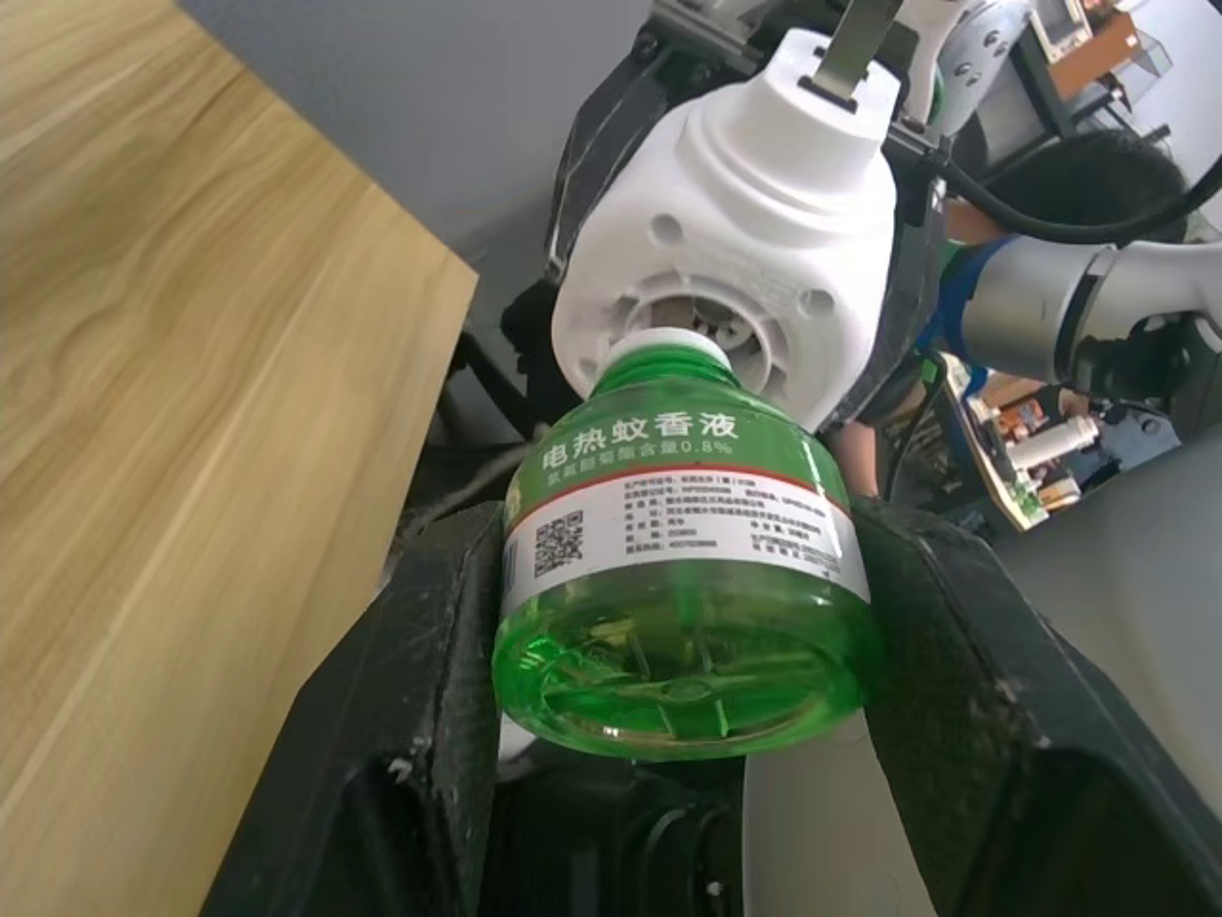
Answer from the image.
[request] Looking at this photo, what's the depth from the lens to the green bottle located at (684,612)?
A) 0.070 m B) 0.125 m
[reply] A
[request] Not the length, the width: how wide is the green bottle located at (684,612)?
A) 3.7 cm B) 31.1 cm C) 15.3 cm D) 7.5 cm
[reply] A
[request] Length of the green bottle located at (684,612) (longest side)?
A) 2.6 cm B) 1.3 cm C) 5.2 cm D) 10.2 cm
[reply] C
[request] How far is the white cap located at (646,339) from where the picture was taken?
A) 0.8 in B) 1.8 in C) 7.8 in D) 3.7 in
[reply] D
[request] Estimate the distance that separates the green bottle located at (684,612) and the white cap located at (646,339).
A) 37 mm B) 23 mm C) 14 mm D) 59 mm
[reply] A
